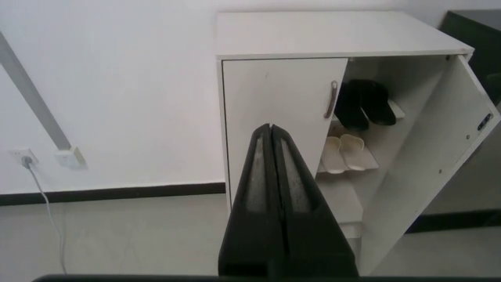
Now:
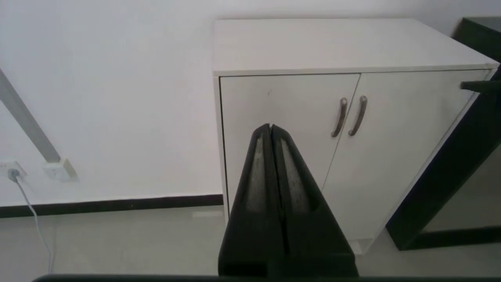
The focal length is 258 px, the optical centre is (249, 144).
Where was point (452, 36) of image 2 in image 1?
[438, 27]
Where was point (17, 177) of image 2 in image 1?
[30, 164]
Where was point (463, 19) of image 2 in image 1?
[448, 12]
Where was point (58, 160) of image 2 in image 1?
[68, 147]
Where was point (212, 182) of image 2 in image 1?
[215, 170]
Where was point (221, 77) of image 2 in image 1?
[223, 60]
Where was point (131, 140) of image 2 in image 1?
[138, 129]
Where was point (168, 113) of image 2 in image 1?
[173, 102]
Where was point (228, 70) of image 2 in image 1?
[229, 54]
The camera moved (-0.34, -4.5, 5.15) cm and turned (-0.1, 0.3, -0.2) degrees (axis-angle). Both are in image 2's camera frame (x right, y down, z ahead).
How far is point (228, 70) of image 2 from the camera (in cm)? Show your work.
Match in image 1: (229, 54)
Lens distortion: small
With the camera's turn undone = (229, 54) rotated by (0.1, -0.3, 0.2) degrees = (228, 53)
Parallax in y = 53 − 70 = -17 px
Pixels from centre = 53 − 144 = -91 px
Depth = (focal length × move down − pixels from centre × move ahead) ÷ parallax = (258 × (-4.5) − (-91) × 5.15) ÷ (-17) = (-1161 − (-468.65)) ÷ (-17) = -692.35 ÷ (-17) = 40.7 cm
